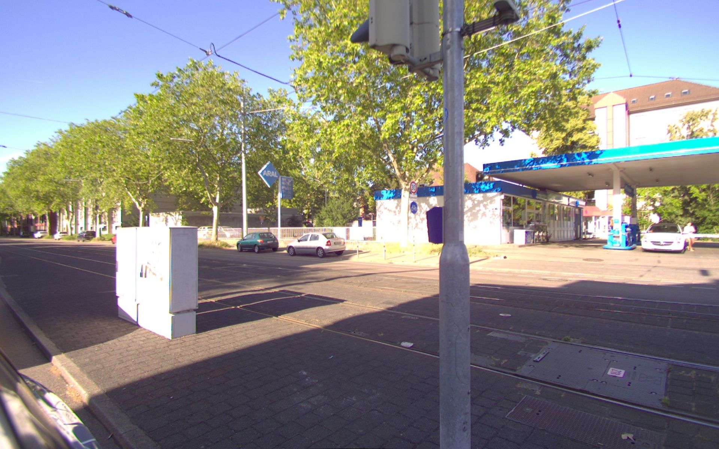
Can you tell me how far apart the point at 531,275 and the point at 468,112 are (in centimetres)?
1170

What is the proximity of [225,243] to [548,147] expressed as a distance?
42.7 meters

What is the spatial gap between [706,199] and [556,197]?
22797 mm

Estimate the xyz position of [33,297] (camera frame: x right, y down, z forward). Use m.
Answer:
(-6.84, 1.55, 7.98)

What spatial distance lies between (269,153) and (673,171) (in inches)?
1194

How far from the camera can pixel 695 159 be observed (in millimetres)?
18759

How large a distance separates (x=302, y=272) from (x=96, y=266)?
30.1 feet

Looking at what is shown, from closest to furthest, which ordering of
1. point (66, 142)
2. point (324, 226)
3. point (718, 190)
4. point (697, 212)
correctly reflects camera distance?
point (324, 226)
point (718, 190)
point (697, 212)
point (66, 142)

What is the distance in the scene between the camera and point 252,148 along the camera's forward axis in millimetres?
38136

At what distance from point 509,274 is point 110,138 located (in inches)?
1808

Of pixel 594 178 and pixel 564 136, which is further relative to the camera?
pixel 564 136

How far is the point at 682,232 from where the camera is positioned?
731 inches

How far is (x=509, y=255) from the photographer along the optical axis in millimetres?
18488

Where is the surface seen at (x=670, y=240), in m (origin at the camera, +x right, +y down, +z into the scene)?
(15.50, 0.82, 18.32)

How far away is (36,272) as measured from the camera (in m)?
13.1

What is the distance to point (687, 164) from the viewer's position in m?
20.0

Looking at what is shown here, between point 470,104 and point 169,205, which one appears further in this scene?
point 169,205

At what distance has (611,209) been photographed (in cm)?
4928

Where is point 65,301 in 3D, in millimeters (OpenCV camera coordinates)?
(-5705, 1495, 7387)

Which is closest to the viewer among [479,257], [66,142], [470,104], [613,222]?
[470,104]

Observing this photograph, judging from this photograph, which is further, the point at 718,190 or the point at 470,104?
the point at 718,190

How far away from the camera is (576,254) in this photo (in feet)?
58.8

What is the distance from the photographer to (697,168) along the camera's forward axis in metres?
21.5
